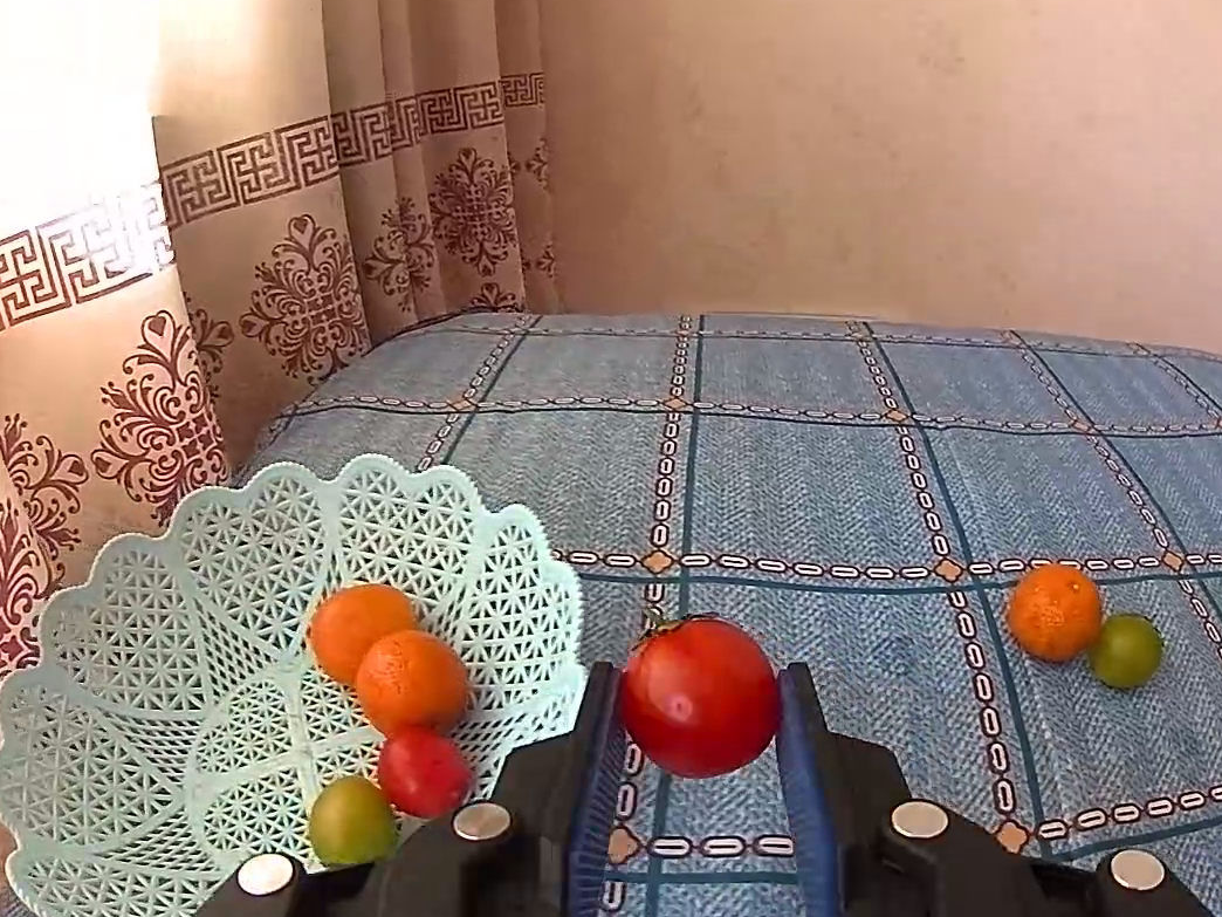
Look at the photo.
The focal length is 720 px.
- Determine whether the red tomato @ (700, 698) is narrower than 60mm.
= yes
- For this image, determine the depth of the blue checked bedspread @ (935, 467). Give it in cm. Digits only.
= 36.3
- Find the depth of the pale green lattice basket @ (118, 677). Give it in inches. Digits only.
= 8.1
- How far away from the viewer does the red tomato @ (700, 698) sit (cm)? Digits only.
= 11.1
